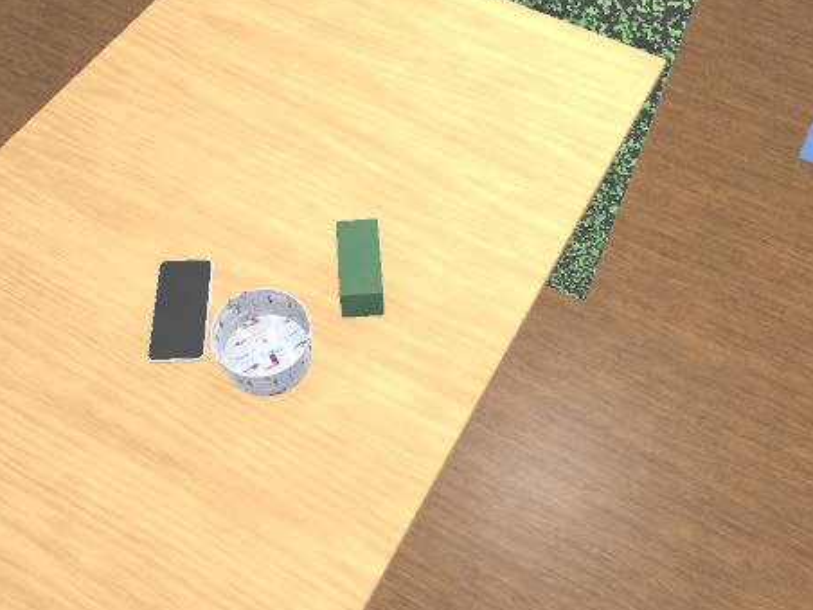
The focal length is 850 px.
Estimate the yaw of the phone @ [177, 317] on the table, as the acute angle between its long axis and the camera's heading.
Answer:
3 deg
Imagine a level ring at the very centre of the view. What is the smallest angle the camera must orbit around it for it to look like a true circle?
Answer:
29 deg
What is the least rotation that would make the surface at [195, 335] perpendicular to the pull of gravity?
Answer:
1 deg
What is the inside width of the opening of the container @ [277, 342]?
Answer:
0.120 m
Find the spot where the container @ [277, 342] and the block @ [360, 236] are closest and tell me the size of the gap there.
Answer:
0.048 m
